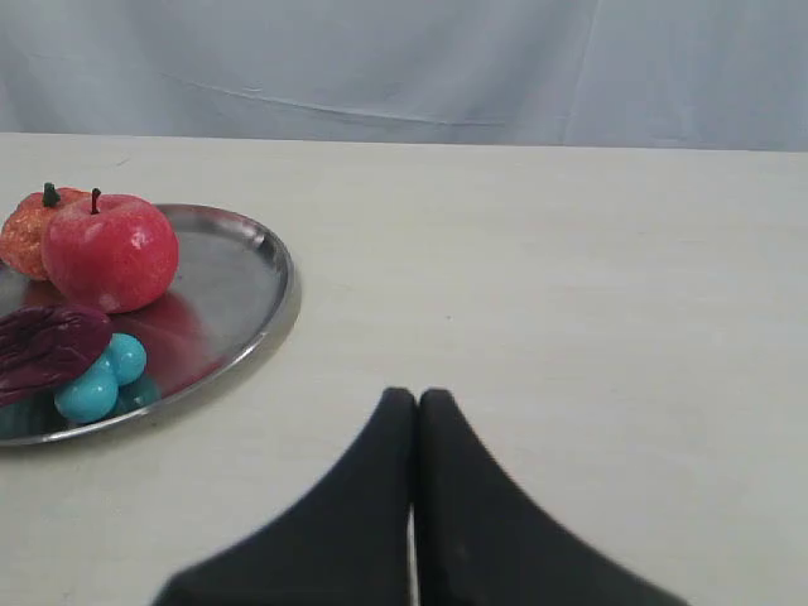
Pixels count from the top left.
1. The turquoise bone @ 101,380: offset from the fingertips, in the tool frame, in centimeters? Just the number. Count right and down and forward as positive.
-16.6, 10.1, 20.7
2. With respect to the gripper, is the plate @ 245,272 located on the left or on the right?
left
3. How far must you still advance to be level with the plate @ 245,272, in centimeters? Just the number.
34.3
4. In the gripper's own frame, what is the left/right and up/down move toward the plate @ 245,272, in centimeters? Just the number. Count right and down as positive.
-11.6, 8.6
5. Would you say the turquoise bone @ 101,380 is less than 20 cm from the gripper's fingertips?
no
